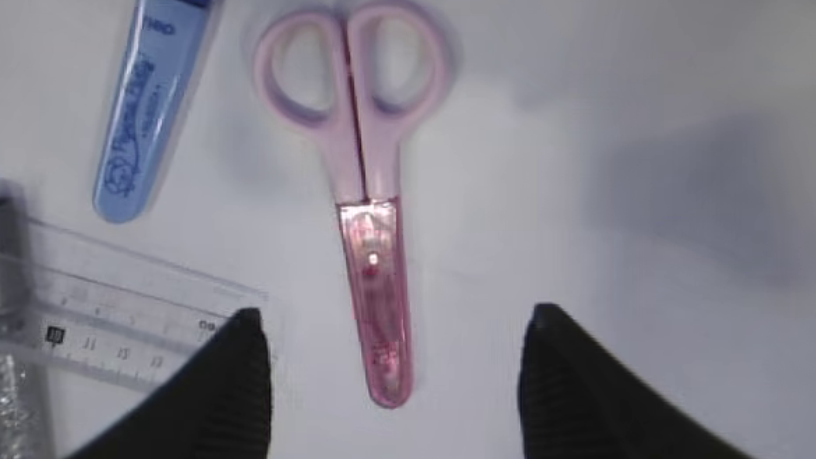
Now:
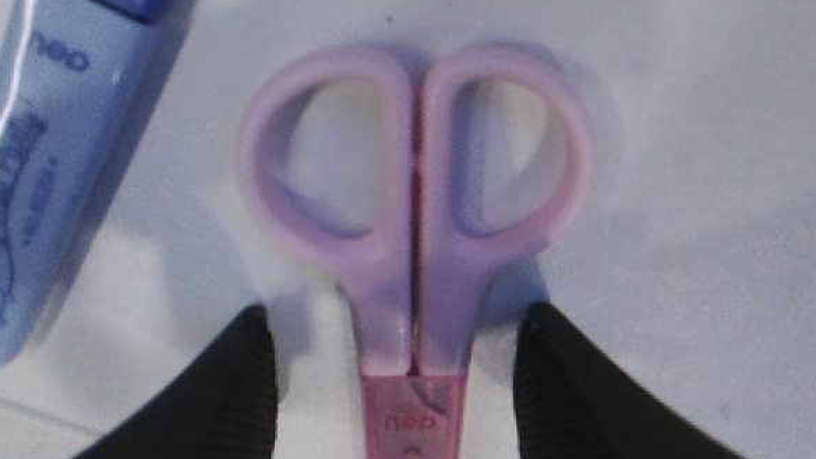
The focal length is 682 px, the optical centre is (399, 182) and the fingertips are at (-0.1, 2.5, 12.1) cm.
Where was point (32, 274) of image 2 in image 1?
[148, 154]
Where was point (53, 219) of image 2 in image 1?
[159, 120]
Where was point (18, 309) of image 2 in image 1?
[142, 177]
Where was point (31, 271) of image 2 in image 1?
[148, 153]
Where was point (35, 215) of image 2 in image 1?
[149, 118]
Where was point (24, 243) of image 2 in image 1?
[143, 136]
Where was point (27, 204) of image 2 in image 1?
[144, 112]
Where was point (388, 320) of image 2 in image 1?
[347, 167]
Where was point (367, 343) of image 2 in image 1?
[336, 184]
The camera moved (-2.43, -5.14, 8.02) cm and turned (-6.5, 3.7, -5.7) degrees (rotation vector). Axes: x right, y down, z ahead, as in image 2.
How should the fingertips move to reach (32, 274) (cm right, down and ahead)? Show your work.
Match in image 1: (148, 154)
Lens distortion: small
Corrected for the turn = (148, 154) rotated by (6.5, -3.7, 5.7) degrees = (101, 46)
Shift in y = 46 - 274 = -228 px
Pixels from centre = 46 - 182 = -136 px
Depth = (focal length * move down - pixels from centre * move ahead) / shift = (682 * (-5.14) - (-136) * 8.02) / (-228) = (-3505.48 - (-1090.72)) / (-228) = -2414.76 / (-228) = 10.6 cm
Right of the camera = (x - centre x) * depth / focal length = (32 - 399) * 10.6 / 682 = -5.7 cm
Down from the camera = (y - centre y) * depth / focal length = (274 - 182) * 10.6 / 682 = 1.4 cm
Offset = (right, down, depth) - fingertips = (-5.7, 1.4, 10.6) - (-0.1, 2.5, 12.1) = (-5.6, -1.1, -1.5) cm
Between the fingers? no
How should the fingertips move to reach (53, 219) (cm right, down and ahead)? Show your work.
Match in image 1: (159, 120)
Lens distortion: small
Corrected for the turn = (159, 120) rotated by (6.5, -3.7, 5.7) degrees = (115, 11)
Shift in y = 11 - 219 = -208 px
Pixels from centre = 11 - 182 = -171 px
Depth = (focal length * move down - pixels from centre * move ahead) / shift = (682 * (-5.14) - (-171) * 8.02) / (-208) = (-3505.48 - (-1371.42)) / (-208) = -2134.06 / (-208) = 10.3 cm
Right of the camera = (x - centre x) * depth / focal length = (53 - 399) * 10.3 / 682 = -5.2 cm
Down from the camera = (y - centre y) * depth / focal length = (219 - 182) * 10.3 / 682 = 0.6 cm
Offset = (right, down, depth) - fingertips = (-5.2, 0.6, 10.3) - (-0.1, 2.5, 12.1) = (-5.1, -1.9, -1.8) cm
Between the fingers? no
